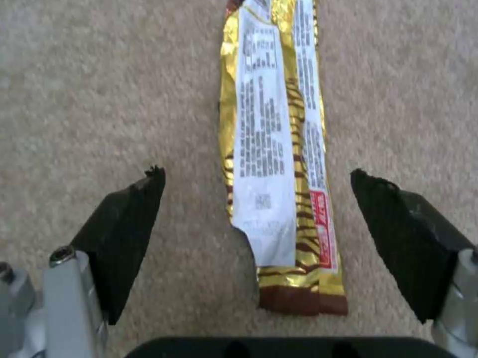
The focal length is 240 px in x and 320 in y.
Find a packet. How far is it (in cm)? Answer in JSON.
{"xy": [271, 108], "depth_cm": 16.2}
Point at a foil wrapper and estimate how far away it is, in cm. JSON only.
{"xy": [306, 287], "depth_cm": 12.7}
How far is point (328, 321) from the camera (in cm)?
13.0
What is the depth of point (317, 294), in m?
0.129
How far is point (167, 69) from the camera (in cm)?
16.4
